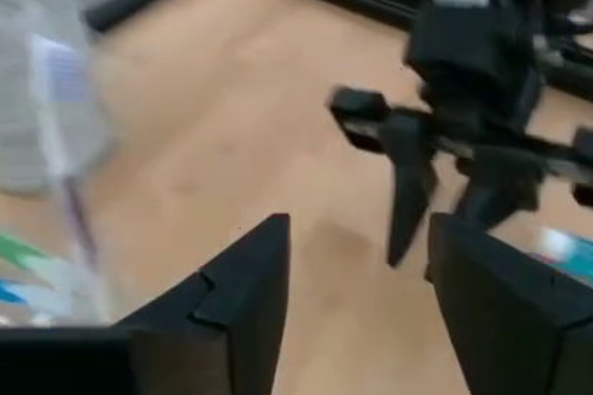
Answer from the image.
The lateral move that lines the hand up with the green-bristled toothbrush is 0.17 meters left.
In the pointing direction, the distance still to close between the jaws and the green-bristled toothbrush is 0.12 meters.
